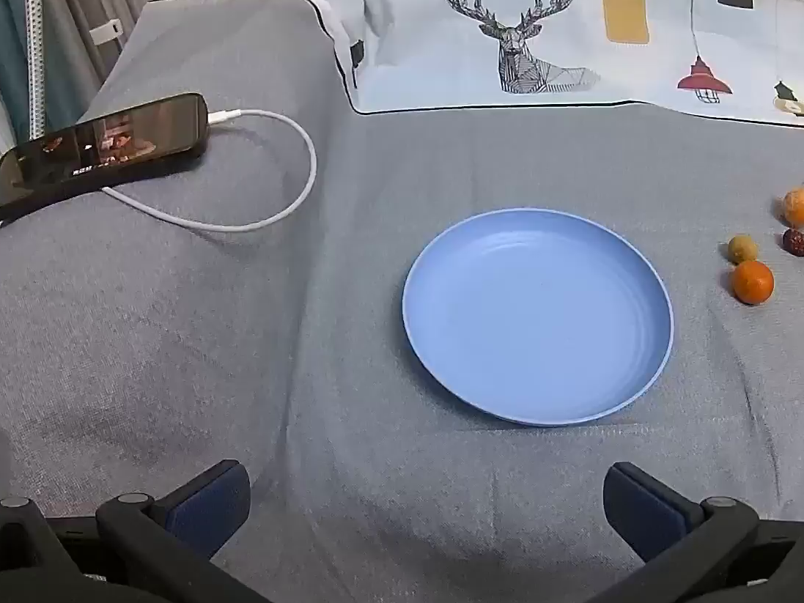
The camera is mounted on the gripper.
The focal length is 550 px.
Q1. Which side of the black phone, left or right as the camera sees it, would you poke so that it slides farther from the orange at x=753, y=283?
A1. Right

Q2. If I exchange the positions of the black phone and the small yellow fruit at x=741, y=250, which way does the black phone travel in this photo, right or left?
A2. Right

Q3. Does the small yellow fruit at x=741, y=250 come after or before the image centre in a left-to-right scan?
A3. After

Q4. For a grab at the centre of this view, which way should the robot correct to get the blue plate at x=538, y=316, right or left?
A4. Right

